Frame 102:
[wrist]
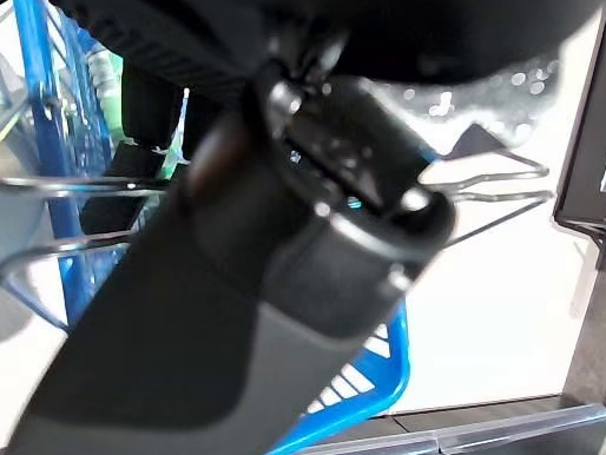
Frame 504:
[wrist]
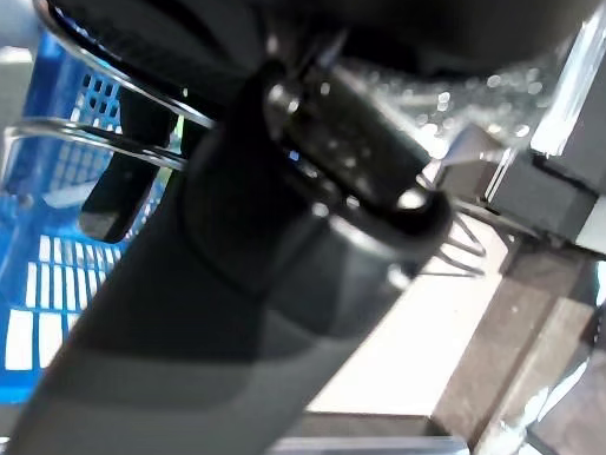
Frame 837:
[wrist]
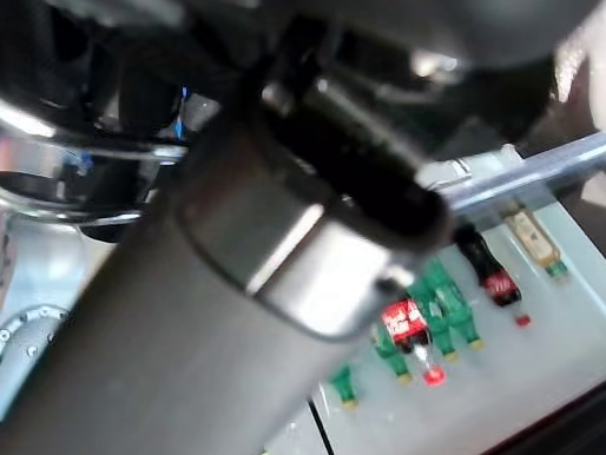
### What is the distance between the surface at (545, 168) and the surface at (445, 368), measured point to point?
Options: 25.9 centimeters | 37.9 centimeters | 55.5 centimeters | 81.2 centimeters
37.9 centimeters

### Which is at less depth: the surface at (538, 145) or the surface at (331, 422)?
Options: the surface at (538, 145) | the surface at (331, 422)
the surface at (331, 422)

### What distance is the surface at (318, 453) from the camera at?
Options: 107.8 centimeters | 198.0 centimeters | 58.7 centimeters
58.7 centimeters

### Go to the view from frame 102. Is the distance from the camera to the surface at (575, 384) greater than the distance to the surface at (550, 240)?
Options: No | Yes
Yes

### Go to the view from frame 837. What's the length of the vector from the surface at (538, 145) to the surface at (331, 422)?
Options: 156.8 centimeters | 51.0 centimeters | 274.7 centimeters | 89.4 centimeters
89.4 centimeters

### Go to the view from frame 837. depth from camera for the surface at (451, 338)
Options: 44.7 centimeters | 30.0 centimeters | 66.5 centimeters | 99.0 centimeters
66.5 centimeters

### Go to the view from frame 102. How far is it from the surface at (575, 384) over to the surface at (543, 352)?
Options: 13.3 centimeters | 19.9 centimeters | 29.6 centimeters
19.9 centimeters

